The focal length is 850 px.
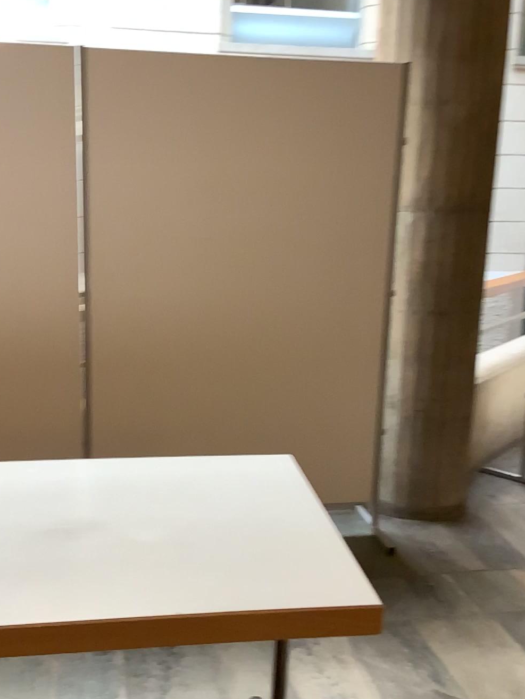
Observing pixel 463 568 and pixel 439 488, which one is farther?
pixel 439 488

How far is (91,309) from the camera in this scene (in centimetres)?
322

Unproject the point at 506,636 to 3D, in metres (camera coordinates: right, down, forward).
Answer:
(0.82, 0.97, 2.90)

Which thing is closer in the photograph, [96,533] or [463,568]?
[96,533]

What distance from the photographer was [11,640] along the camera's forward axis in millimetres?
1540

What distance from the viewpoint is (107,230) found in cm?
316

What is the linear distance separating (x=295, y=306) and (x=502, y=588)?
133cm

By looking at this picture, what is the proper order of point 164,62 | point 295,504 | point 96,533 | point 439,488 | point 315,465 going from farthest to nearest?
point 439,488 > point 315,465 > point 164,62 > point 295,504 > point 96,533

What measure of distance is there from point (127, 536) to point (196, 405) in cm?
152

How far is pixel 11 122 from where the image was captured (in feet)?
9.82

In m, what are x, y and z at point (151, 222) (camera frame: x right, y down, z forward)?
(-0.42, -0.48, 3.19)

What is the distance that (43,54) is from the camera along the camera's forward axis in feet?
9.69

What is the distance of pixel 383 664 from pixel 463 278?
165 centimetres

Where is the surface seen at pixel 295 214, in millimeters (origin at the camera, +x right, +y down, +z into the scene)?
(128, -527, 3302)

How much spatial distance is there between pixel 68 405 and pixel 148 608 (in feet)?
5.85

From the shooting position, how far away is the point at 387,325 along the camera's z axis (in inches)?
141

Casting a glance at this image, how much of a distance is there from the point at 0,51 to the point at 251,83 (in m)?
0.91

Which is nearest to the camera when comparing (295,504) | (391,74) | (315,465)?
(295,504)

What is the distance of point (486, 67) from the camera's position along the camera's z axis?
342 cm

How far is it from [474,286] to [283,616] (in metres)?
2.32

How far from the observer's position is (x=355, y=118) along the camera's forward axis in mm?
3268

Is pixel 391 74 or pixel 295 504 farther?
pixel 391 74

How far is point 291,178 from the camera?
327 cm
